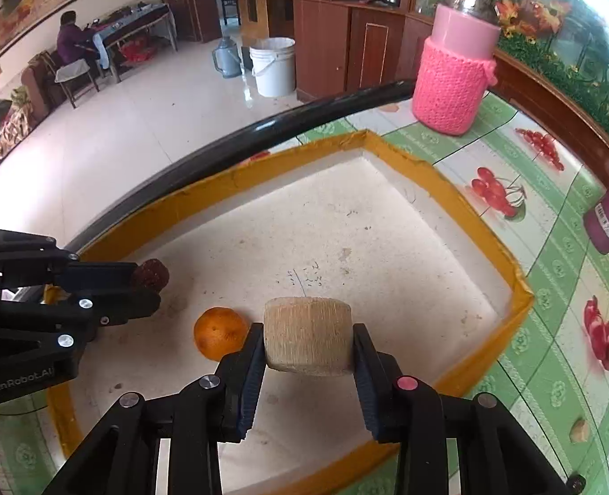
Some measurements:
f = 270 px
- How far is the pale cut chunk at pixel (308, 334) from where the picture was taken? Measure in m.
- Approximately 0.095 meters.
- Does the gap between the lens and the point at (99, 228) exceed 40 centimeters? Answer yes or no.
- No.
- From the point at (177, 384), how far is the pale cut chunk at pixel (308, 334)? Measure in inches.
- Close to 4.2 inches.
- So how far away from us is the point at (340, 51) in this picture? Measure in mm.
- Maybe 1058 millimeters.
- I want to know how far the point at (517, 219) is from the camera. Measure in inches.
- Looks like 8.0 inches.
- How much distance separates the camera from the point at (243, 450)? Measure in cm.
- The depth is 12.2 centimeters.
